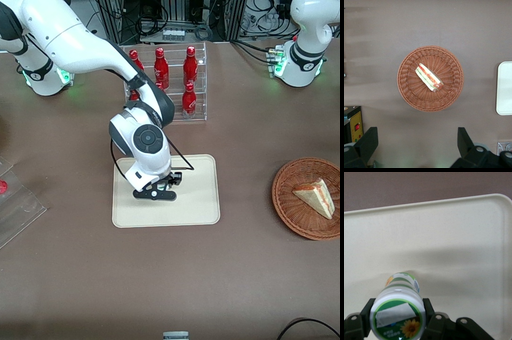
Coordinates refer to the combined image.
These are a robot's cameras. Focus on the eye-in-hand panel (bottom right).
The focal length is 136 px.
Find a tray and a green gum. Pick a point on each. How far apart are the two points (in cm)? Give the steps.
Tray: pixel (463, 242), depth: about 22.9 cm
Green gum: pixel (398, 311), depth: about 12.5 cm
Difference in the image plane: about 12.6 cm
Depth difference = 22.9 - 12.5 = 10.4 cm
Total distance = sqrt(difference in the image plane^2 + depth difference^2) = sqrt(12.6^2 + 10.4^2) = 16.3 cm
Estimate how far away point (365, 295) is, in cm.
24.9
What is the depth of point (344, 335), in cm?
8.0
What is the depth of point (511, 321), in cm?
24.5
